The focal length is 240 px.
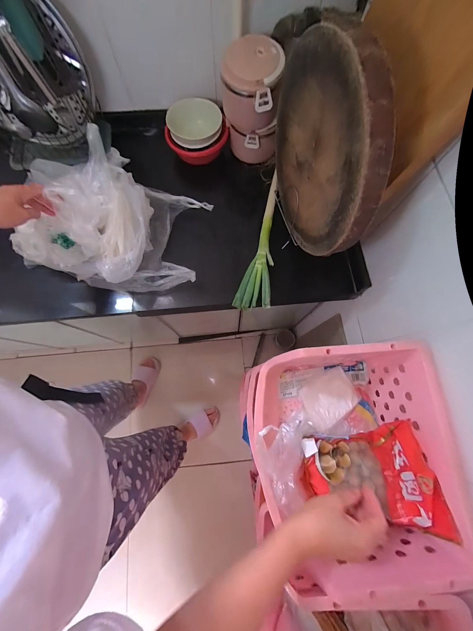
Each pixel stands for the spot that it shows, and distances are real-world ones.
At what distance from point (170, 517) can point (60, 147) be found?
4.510 feet

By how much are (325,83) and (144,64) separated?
81.8 cm

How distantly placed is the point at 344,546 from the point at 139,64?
53.29 inches

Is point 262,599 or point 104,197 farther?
point 104,197

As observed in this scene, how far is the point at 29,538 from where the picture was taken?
18.6 centimetres

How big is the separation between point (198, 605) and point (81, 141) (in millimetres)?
972

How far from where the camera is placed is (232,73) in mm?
526

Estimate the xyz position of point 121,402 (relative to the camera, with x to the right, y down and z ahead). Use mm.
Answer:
(-368, 280, 767)

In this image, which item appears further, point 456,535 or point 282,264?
point 282,264

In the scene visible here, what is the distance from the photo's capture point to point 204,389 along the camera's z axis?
2.034 metres

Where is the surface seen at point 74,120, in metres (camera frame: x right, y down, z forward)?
(-0.426, -0.511, 0.628)

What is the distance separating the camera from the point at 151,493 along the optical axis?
1.936ft

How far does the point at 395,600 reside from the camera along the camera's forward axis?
13.03 inches

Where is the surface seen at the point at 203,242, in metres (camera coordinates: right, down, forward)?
(-0.108, -0.241, 0.788)

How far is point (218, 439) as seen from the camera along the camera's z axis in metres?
1.146

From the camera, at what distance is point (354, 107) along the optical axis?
0.317 m

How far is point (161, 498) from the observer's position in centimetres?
106.1

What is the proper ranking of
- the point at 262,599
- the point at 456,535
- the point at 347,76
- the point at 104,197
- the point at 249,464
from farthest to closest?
the point at 249,464, the point at 104,197, the point at 456,535, the point at 347,76, the point at 262,599

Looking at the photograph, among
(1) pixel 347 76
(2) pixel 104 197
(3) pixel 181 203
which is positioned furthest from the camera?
(3) pixel 181 203

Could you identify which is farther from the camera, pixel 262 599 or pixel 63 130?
pixel 63 130

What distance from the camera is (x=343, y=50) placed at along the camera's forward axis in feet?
1.041

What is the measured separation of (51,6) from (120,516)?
1.001 m

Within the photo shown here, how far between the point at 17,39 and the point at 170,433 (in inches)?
41.47
